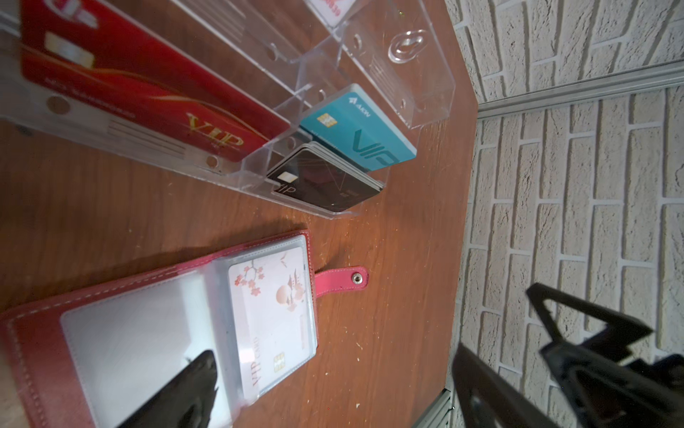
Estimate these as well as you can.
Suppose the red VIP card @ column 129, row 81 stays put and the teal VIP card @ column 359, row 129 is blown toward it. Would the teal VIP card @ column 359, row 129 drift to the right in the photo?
no

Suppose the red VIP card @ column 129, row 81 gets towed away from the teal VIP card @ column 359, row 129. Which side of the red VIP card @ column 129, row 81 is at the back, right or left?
right

